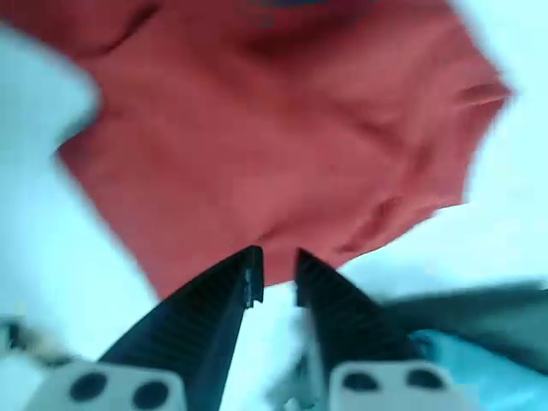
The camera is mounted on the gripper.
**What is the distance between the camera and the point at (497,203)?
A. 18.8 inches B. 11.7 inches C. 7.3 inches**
C. 7.3 inches

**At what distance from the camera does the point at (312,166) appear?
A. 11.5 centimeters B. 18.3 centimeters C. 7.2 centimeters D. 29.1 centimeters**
B. 18.3 centimeters

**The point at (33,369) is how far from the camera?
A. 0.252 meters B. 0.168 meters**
A. 0.252 meters

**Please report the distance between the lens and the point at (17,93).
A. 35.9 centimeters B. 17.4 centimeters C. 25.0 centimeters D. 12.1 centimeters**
B. 17.4 centimeters

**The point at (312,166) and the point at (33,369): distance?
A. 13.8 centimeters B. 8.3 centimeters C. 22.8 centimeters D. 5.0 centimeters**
C. 22.8 centimeters

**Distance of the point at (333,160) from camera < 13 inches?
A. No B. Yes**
B. Yes

